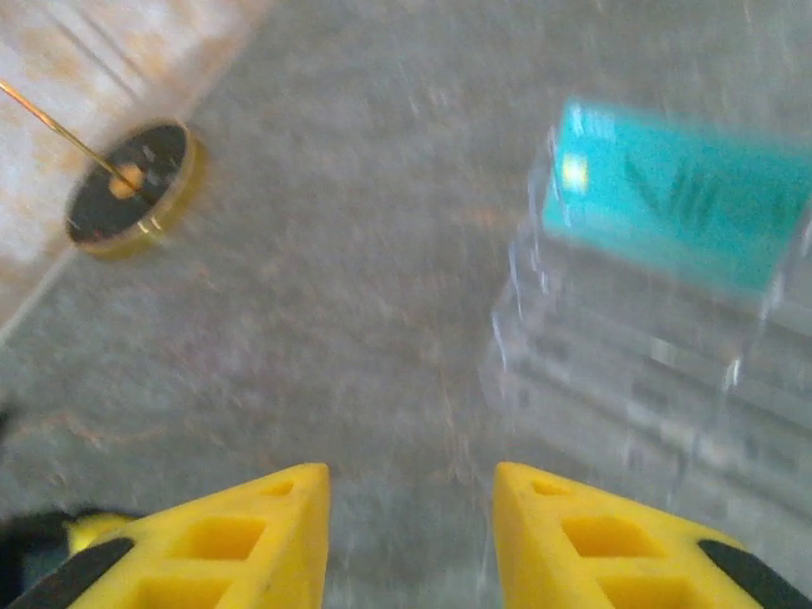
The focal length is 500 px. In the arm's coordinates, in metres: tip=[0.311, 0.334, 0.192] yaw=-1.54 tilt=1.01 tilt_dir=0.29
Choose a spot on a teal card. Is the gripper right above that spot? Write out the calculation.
Teal card: pixel (679, 202)
Where the gripper would land: (548, 540)
Offset right in the picture ≈ 0.076 m
Offset up in the picture ≈ 0.109 m
Picture right, in the arm's axes = (cos(yaw), sin(yaw)) = (cos(-1.54), sin(-1.54)) = (0.031, -1.000)
Picture up, in the arm's axes = (-sin(yaw), cos(yaw)) = (1.000, 0.031)
Move = offset right × picture right + offset up × picture up = 0.076 × (0.031, -1.000) + 0.109 × (1.000, 0.031) = (0.111, -0.073) m
New position = tip + move = (0.311, 0.334) + (0.111, -0.073) = (0.422, 0.261) m
Distance to move = √(0.111² + (-0.073)²) = 0.133 m
Lined up (within 0.02 m)? 0.133 ≥ 0.02, so no
